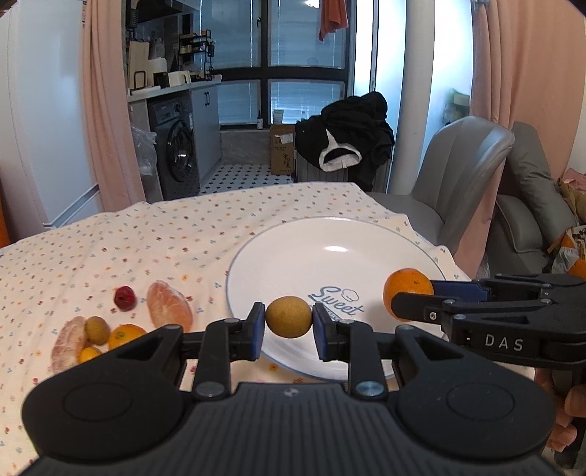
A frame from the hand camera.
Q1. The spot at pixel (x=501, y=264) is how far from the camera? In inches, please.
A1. 38.0 inches.

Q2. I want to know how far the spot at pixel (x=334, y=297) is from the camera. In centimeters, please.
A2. 26.2 centimeters.

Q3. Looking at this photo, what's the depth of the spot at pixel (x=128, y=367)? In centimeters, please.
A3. 6.1 centimeters.

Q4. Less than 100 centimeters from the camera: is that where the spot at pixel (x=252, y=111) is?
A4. Nope.

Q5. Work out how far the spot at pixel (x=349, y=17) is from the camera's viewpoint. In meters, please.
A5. 1.730 meters.

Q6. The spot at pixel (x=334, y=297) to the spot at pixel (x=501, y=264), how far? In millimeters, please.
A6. 1154 millimeters.

